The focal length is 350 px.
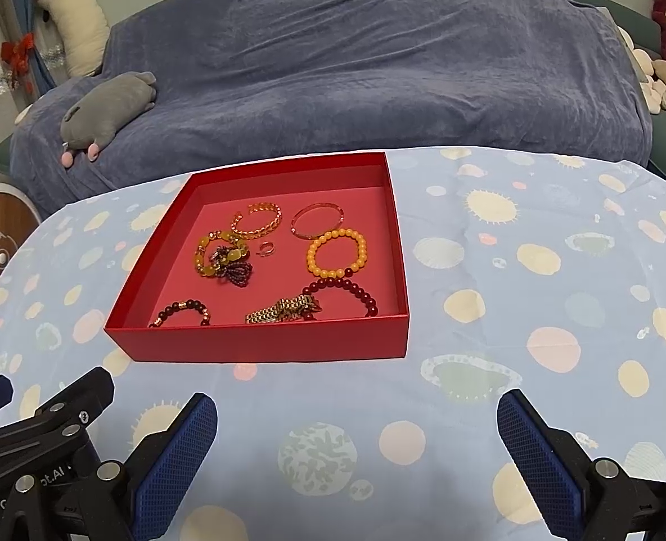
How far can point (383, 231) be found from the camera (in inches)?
13.75

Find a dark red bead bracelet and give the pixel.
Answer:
[356, 293]

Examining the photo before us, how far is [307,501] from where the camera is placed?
0.178 meters

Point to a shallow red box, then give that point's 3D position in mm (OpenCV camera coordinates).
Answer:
(266, 341), at (-46, 48, 234)

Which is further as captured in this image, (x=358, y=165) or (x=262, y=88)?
(x=262, y=88)

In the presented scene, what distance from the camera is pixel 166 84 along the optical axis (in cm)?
117.8

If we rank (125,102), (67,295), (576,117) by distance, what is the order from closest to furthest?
(67,295) → (576,117) → (125,102)

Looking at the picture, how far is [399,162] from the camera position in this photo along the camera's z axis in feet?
1.509

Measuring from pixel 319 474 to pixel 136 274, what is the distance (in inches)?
9.25

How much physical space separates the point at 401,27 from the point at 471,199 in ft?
3.264

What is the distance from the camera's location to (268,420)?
221mm

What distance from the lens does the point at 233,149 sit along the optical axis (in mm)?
885

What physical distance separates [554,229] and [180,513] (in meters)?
0.434

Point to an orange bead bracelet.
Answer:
(336, 254)

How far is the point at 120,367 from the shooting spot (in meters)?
0.267

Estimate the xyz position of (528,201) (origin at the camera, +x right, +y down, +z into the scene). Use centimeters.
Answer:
(23.4, -8.8, 37.0)

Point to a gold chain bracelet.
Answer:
(257, 220)

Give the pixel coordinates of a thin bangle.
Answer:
(318,220)

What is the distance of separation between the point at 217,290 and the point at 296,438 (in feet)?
0.548

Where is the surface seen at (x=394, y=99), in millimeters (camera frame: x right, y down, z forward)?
(153, -454, 831)

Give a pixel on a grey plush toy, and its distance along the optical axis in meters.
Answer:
[108,111], 0.933 meters

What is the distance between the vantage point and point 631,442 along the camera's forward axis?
0.157 m

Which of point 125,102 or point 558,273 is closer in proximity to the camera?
point 558,273
